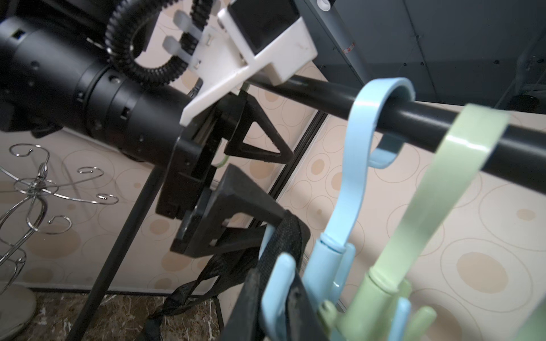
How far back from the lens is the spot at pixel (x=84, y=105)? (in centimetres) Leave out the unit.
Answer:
11.2
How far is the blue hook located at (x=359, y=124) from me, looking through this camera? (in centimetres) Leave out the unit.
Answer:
7.0
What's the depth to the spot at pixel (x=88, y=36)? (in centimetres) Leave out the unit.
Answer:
11.6
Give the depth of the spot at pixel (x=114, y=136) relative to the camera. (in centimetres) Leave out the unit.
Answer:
12.2
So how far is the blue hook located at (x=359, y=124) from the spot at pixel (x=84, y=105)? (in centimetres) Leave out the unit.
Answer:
15.0
